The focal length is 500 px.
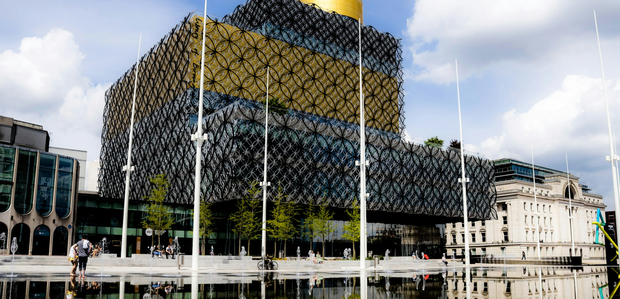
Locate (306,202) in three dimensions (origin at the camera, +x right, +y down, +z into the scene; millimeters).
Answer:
(-410, 6202, 59500)

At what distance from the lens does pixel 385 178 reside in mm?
68812

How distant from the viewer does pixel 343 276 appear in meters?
26.5

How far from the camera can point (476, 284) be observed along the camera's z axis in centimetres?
2148

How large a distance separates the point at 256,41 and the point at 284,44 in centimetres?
489

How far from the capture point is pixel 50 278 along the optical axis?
20094mm

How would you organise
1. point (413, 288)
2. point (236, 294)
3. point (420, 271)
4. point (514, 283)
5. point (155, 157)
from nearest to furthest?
point (236, 294) < point (413, 288) < point (514, 283) < point (420, 271) < point (155, 157)

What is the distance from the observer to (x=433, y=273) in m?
33.1

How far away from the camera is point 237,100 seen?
60.9m

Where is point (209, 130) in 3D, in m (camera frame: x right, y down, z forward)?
(-11.49, -2.21, 57.38)

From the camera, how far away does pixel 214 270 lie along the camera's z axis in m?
30.5

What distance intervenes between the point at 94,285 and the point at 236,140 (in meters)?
37.7

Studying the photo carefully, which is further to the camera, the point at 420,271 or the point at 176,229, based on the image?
the point at 176,229

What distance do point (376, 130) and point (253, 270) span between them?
49611mm

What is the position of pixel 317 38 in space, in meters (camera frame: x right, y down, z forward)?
(1.21, -16.80, 76.44)

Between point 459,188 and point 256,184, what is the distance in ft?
125

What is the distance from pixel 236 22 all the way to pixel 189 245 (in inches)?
1246

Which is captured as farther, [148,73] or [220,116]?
[148,73]

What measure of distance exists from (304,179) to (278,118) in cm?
784

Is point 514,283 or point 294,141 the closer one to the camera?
point 514,283

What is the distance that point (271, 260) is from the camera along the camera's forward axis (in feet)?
115

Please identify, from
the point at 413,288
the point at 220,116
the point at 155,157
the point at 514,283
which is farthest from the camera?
the point at 155,157

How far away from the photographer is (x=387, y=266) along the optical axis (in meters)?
44.2
